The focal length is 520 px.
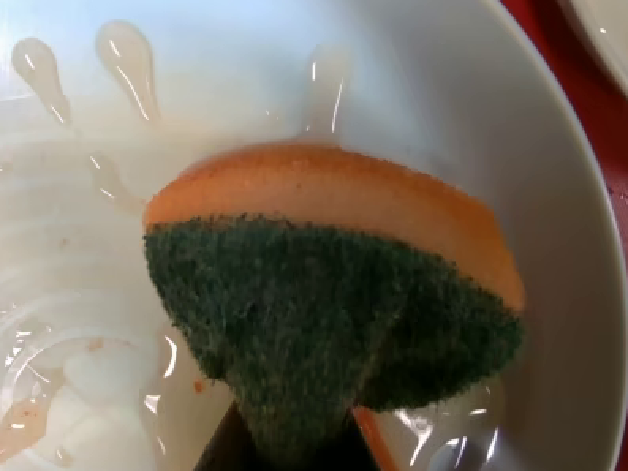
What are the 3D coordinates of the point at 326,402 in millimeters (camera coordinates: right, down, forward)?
(2, 24, 73)

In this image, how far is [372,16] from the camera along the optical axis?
87 millimetres

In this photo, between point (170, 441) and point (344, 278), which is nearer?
point (344, 278)

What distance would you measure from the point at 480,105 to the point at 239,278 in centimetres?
5.2

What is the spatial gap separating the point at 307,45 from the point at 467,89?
0.029m

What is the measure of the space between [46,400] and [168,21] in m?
0.075

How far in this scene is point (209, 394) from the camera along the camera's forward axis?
0.321 ft

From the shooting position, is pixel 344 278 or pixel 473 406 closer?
pixel 344 278

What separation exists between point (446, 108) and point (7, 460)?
0.108 m

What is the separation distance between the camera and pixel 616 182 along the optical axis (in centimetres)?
9.9

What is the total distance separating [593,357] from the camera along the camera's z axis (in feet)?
0.344

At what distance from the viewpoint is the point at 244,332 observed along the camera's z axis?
7.5 centimetres

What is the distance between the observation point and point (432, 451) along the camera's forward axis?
0.351ft

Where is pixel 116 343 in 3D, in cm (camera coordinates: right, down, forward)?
(-3.8, 2.1, 9.6)

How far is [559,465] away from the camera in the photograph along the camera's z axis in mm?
111

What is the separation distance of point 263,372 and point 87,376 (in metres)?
0.044

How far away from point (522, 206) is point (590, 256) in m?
0.017

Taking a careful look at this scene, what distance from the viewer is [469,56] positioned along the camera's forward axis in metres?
0.088

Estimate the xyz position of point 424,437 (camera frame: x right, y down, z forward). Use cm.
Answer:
(2.2, 4.1, 10.6)

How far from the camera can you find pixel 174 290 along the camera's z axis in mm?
82
